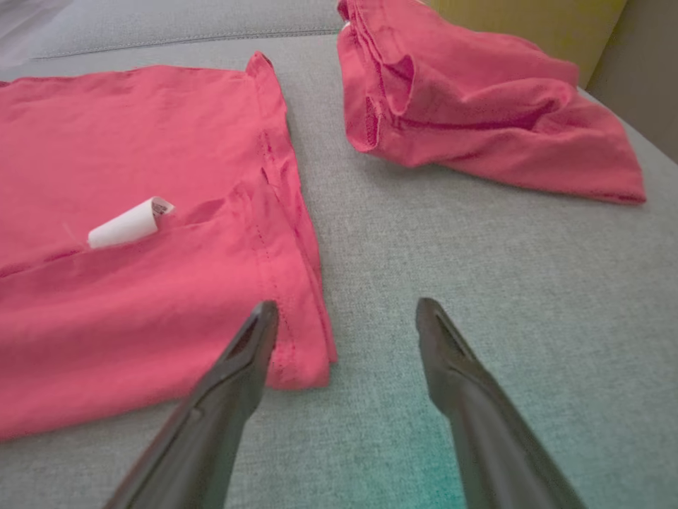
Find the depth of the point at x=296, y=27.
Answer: about 0.501 m
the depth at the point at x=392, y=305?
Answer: about 0.139 m
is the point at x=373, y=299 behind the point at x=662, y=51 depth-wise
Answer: nope
